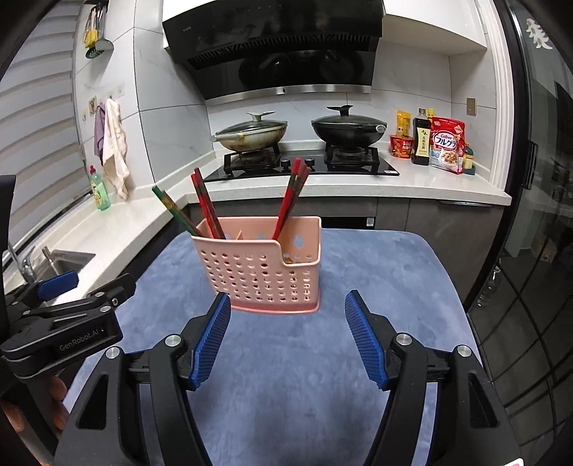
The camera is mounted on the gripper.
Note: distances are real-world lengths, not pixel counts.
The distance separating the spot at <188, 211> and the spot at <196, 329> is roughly 78 cm.
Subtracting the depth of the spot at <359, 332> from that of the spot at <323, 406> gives 13 cm.
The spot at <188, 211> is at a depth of 78 cm.
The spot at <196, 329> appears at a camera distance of 8 cm.
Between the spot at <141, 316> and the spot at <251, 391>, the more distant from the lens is the spot at <141, 316>.
